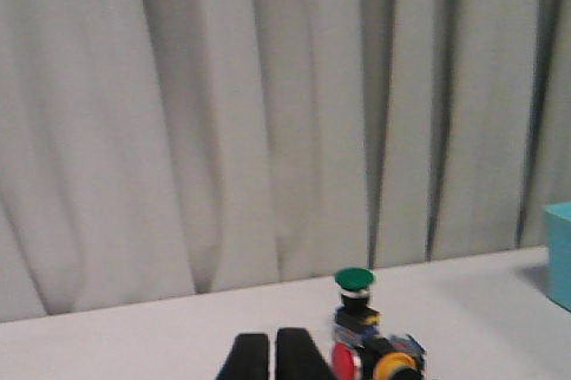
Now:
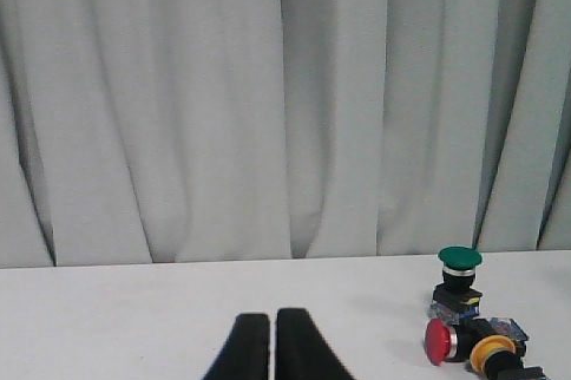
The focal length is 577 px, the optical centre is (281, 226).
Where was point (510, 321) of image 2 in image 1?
[407, 337]
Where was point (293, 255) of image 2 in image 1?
[197, 291]
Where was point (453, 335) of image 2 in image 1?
[356, 358]
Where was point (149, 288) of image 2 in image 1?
[42, 344]
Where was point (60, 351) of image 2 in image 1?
out of view
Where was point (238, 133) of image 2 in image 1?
[126, 173]
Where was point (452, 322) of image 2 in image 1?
[355, 344]
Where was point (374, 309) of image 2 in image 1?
hidden
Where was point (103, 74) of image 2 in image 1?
out of view
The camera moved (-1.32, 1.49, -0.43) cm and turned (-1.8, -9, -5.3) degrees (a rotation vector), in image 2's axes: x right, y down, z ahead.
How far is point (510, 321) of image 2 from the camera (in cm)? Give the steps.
Match in image 1: (407, 337)
Lens distortion: small
Without the rotation = (407, 337) rotated by (1.8, 9, 5.3) degrees = (494, 339)
Shift in y = 339 − 321 = 18 px
Pixels from centre = 339 − 226 = 113 px
Depth = (focal length × move down − pixels from centre × move ahead) / shift = (577 × 1.49 − 113 × (-0.43)) / 18 = (859.73 − (-48.59)) / 18 = 908.32 / 18 = 50.5 cm
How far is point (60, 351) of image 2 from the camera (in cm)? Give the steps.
Match in image 1: out of view, so can't triangulate
Depth by eye ≈ 55.0 cm
